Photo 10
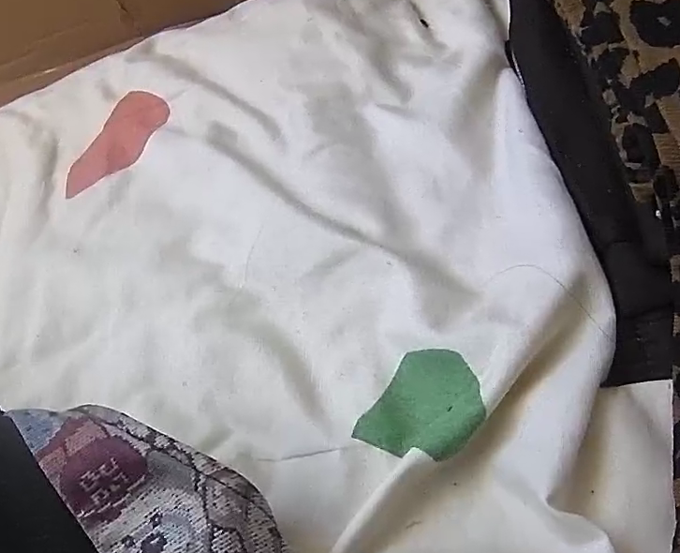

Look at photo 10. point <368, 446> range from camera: 0.218 meters.
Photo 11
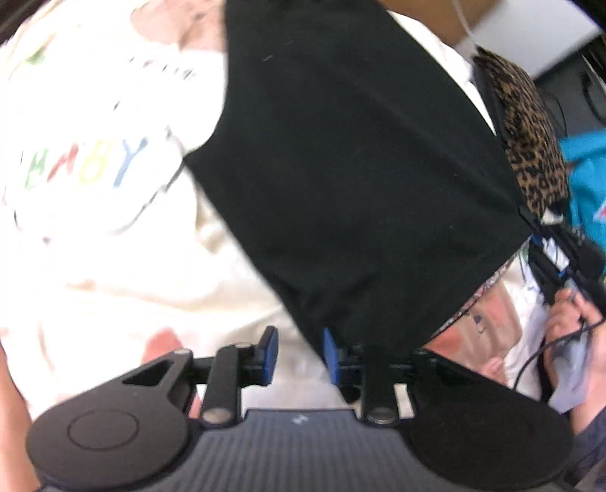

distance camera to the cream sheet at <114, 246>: 0.152 meters.
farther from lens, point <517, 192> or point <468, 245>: Point <517, 192>.
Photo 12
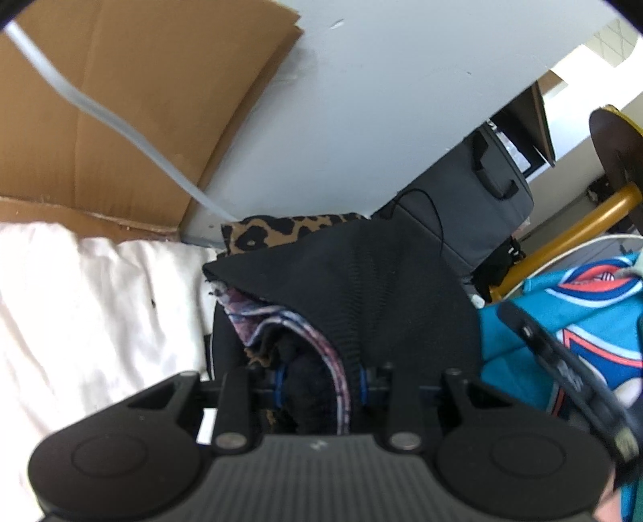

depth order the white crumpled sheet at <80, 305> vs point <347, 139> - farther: Point <347, 139>.
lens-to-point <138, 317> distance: 0.166 meters.
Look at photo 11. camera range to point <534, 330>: 0.273 meters.
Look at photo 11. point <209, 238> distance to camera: 0.175 meters.
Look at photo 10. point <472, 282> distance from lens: 0.241 meters.
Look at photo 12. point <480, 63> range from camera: 0.184 meters.
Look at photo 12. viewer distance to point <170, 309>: 0.186 meters.
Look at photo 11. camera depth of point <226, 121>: 0.194 meters.
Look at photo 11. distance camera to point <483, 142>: 0.275 meters.
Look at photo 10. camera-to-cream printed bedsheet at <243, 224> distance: 0.294 meters.
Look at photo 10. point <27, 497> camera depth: 0.179 meters.
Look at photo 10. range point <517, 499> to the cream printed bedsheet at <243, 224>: 0.163 meters.
